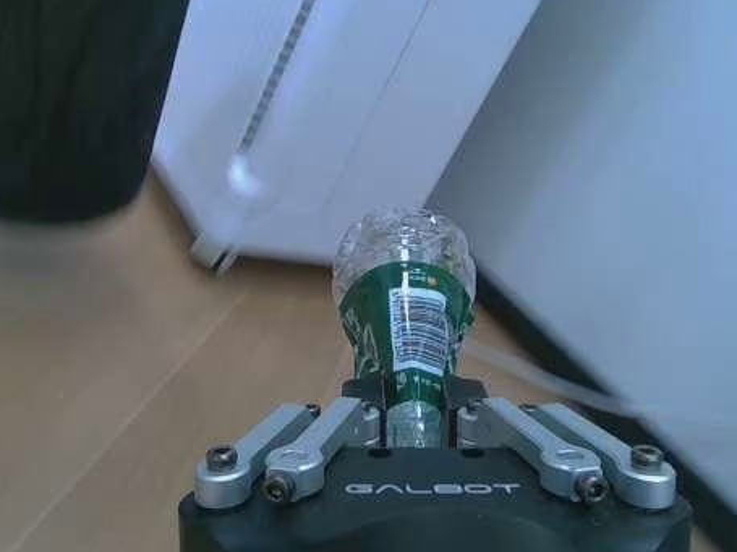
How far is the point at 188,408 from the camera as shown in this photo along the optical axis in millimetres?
621

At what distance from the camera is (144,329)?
0.683m

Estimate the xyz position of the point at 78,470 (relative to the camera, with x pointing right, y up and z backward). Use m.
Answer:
(-0.233, -0.156, -0.516)

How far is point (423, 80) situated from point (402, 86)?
0.030m

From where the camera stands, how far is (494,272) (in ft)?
3.450

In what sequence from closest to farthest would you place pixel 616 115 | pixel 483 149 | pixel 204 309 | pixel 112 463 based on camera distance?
pixel 112 463
pixel 204 309
pixel 616 115
pixel 483 149

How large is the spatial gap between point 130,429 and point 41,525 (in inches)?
4.55

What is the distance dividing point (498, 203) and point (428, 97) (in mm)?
328

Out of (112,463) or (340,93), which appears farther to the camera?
(340,93)

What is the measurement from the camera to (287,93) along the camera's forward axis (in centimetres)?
67.9

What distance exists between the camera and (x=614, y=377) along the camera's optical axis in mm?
906

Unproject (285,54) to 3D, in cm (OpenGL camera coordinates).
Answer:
(-8.8, 23.7, -66.6)

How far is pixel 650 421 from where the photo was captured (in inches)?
33.98

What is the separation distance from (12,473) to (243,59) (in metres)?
0.468

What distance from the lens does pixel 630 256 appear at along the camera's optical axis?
88.8 cm

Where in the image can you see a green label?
[404,293]

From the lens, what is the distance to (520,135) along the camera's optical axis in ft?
3.354

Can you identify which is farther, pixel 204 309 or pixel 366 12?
pixel 204 309
